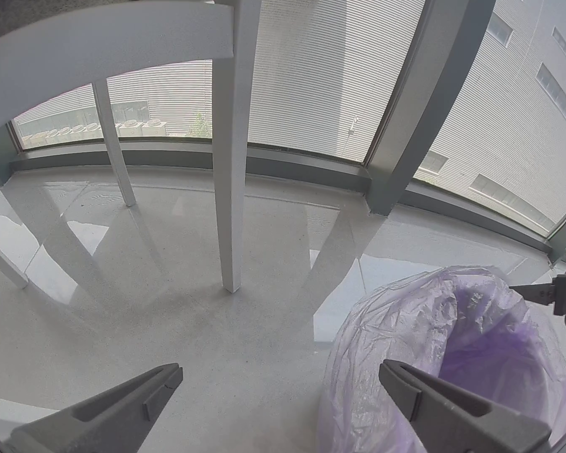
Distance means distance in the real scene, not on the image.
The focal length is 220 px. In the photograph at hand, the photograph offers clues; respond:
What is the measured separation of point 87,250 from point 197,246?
10.32 inches

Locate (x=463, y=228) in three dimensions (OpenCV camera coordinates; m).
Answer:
(0.713, -0.015, 0.718)

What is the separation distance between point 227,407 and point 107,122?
21.31 inches

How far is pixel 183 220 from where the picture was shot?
0.476m

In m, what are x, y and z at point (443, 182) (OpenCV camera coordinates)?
(0.599, -0.180, 0.710)

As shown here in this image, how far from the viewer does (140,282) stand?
0.353 m

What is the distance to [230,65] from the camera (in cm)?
13.8

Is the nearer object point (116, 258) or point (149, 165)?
point (116, 258)

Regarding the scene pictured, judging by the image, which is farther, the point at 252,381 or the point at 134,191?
the point at 134,191

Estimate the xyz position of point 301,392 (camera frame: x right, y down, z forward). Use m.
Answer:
(0.031, 0.250, 0.272)

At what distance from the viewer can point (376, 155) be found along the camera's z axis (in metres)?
0.611

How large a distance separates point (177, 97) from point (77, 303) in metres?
0.573

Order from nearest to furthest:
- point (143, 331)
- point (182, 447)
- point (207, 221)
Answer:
point (182, 447)
point (143, 331)
point (207, 221)

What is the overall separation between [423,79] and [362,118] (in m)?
0.205

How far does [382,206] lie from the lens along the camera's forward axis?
2.004 feet

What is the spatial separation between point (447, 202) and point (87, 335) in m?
1.054

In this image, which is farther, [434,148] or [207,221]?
[434,148]

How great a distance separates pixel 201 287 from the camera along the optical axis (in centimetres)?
37.0

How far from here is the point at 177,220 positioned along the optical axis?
47.3cm

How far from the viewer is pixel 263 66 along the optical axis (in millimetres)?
502

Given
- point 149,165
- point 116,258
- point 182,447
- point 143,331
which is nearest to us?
point 182,447

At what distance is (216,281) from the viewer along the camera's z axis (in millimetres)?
384

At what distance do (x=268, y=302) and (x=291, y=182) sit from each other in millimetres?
390
